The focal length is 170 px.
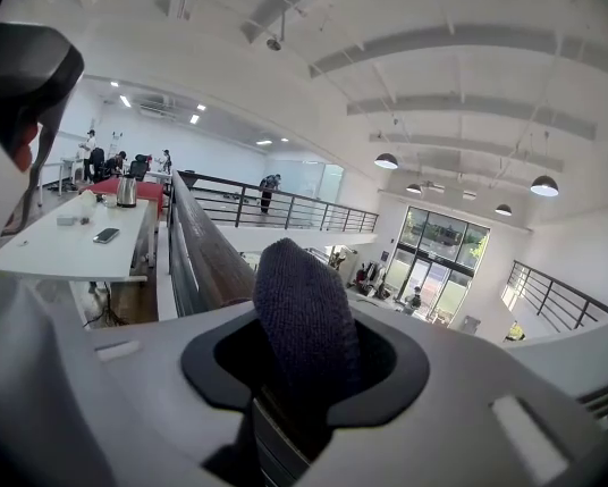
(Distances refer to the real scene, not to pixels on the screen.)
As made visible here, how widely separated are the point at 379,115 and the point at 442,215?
446.5cm

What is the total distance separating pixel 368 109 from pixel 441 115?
1.61 metres

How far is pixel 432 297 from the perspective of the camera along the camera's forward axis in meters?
5.69

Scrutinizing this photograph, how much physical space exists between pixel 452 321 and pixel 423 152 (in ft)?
20.16

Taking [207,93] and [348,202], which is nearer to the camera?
[207,93]

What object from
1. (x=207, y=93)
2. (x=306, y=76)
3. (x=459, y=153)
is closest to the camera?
(x=207, y=93)

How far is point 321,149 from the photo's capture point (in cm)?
362.8

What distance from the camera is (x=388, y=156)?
2770mm

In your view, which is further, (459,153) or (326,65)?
(459,153)

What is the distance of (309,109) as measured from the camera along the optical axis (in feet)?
9.75

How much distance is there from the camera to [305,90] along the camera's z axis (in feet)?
8.85

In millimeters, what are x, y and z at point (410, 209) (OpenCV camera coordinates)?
(4270, -1273, 6110)

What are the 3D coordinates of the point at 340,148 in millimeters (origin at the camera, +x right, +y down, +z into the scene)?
(973, -2483, 3997)

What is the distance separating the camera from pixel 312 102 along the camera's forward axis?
115.51 inches

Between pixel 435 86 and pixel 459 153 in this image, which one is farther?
pixel 459 153

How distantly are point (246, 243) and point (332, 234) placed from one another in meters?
2.58

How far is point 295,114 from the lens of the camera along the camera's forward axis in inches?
111.95

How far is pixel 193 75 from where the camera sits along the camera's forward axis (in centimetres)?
150.5

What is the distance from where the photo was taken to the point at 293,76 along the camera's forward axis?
7.881 feet

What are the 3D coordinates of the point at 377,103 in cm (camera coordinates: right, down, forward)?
(161.3, -299.8, 281.4)

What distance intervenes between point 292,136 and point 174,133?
517.2 centimetres

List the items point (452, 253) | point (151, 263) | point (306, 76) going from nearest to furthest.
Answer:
point (151, 263) < point (306, 76) < point (452, 253)

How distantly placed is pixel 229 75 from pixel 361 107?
9.513 feet
